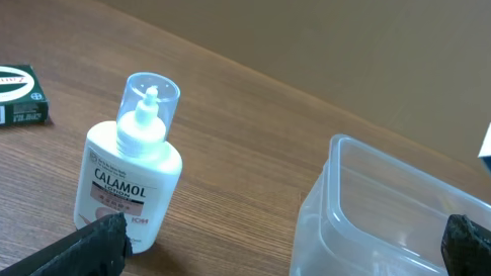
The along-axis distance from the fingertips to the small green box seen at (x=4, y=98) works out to 0.182 m.
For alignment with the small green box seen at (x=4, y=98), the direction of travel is left.
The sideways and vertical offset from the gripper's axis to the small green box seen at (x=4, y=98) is 0.240 m to the left and 0.037 m down.
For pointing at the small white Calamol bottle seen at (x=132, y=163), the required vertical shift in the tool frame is down.
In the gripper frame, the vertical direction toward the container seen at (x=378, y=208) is down.
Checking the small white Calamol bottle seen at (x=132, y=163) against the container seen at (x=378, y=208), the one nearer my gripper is the small white Calamol bottle.
